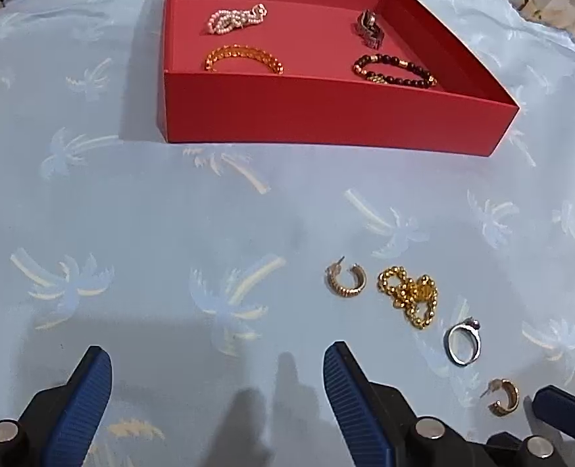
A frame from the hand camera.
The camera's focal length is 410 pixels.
(1) How much farther than pixel [316, 200] is pixel [400, 158] from the camera (mm)? Just the number.
Solution: 39
(2) which is deeper pixel [58, 259] or pixel [239, 139]
Solution: pixel [239, 139]
(3) For pixel [530, 204] and pixel [353, 445], whose distance to the camera is larger?
Solution: pixel [530, 204]
(4) I want to know how far pixel [432, 191] is from the camera. Measure in mm. Just the number.
Solution: 244
(5) Kindly provide the distance between pixel [316, 200] and pixel [353, 445]. Measure in mm. Just the number.
Solution: 145
